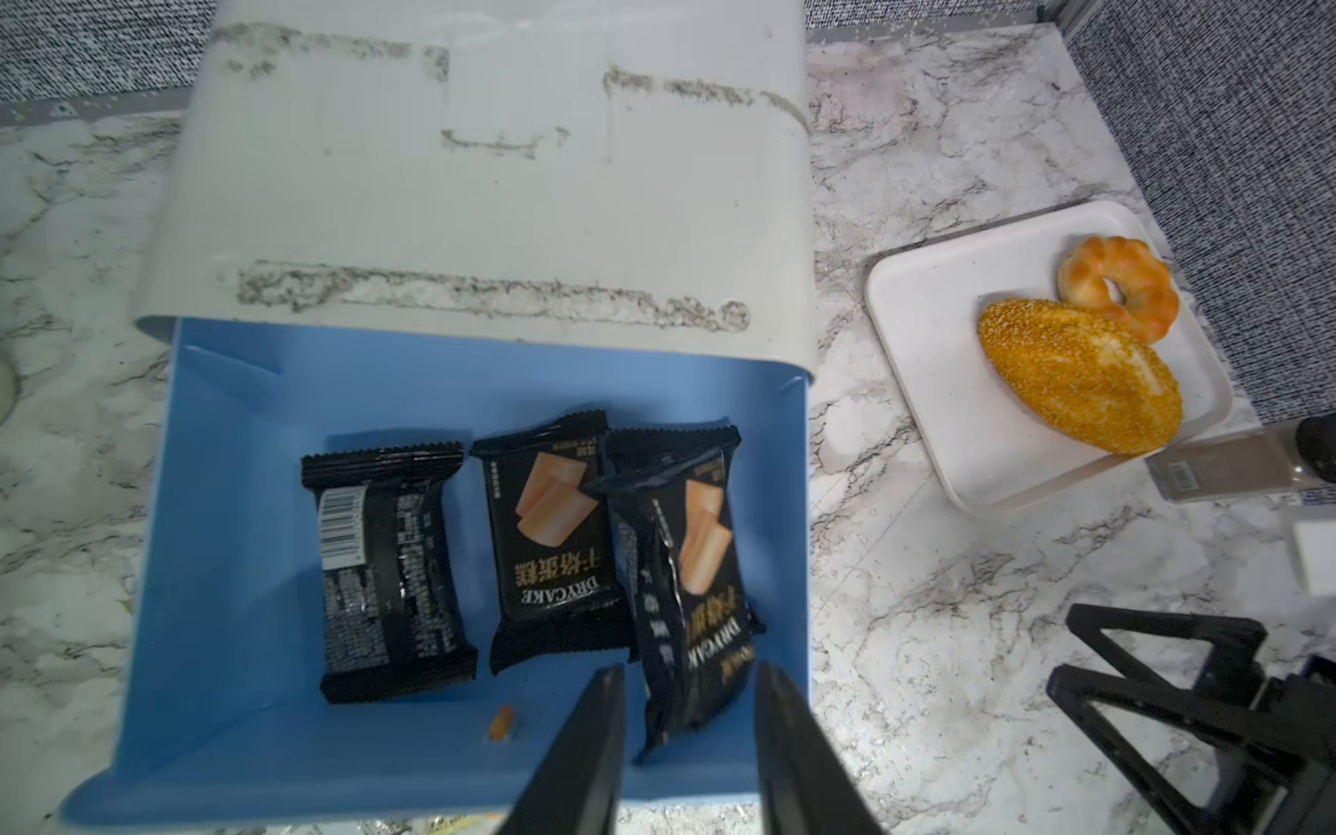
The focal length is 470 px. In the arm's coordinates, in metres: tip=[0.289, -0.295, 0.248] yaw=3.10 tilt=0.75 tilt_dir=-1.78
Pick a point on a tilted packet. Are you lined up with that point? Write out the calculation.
Tilted packet: pixel (653, 579)
Where the gripper would land if it went straight down: (658, 649)
Error right in the image ≈ -0.002 m
Error up in the image ≈ 0.019 m
Image right, in the arm's axes = (cos(yaw), sin(yaw)) = (cos(3.10), sin(3.10)) = (-0.999, 0.042)
Image up, in the arm's axes = (-sin(yaw), cos(yaw)) = (-0.042, -0.999)
Move = error right × image right + error up × image up = -0.002 × (-0.999, 0.042) + 0.019 × (-0.042, -0.999) = (0.001, -0.019) m
Target = tip + move = (0.289, -0.295) + (0.001, -0.019) = (0.290, -0.314) m
Length of the move = √(0.001² + (-0.019)²) = 0.019 m
Lined up (within 0.02 m)? 0.019 < 0.02, so yes
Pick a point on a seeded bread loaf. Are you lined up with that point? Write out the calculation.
Seeded bread loaf: pixel (1078, 383)
Where the gripper would land if it went straight down: (658, 649)
Error right in the image ≈ 0.329 m
Error up in the image ≈ 0.145 m
Image right, in the arm's axes = (cos(yaw), sin(yaw)) = (cos(3.10), sin(3.10)) = (-0.999, 0.042)
Image up, in the arm's axes = (-sin(yaw), cos(yaw)) = (-0.042, -0.999)
Move = error right × image right + error up × image up = 0.329 × (-0.999, 0.042) + 0.145 × (-0.042, -0.999) = (-0.335, -0.131) m
Target = tip + move = (0.289, -0.295) + (-0.335, -0.131) = (-0.046, -0.426) m
Length of the move = √((-0.335)² + (-0.131)²) = 0.360 m
Lined up (within 0.02 m)? 0.360 ≥ 0.02, so no
